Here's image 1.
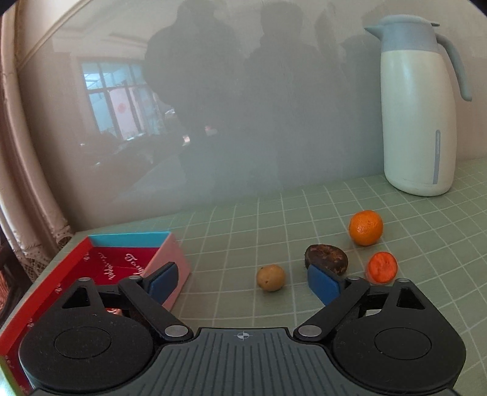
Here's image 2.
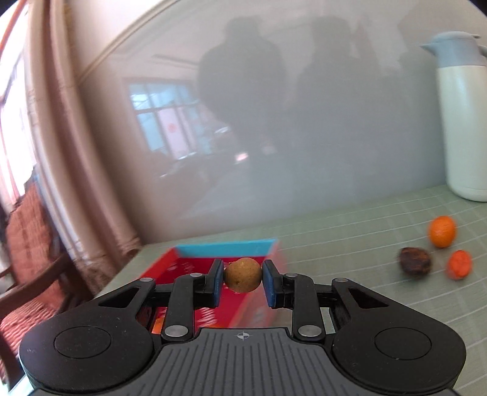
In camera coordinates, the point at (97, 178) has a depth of 50.5 cm.
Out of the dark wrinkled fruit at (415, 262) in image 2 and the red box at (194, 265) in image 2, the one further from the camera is the red box.
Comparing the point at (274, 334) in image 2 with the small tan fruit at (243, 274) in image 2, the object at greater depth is the small tan fruit at (243, 274) in image 2.
